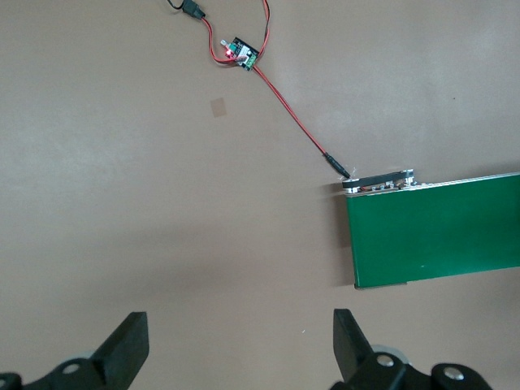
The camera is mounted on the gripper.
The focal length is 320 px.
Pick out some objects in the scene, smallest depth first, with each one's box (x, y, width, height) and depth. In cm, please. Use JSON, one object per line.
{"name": "green rectangular panel", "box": [347, 173, 173, 115], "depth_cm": 49.1}
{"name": "small green circuit board", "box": [228, 37, 31, 35], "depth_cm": 52.1}
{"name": "black power connector", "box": [323, 153, 28, 26], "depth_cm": 54.8}

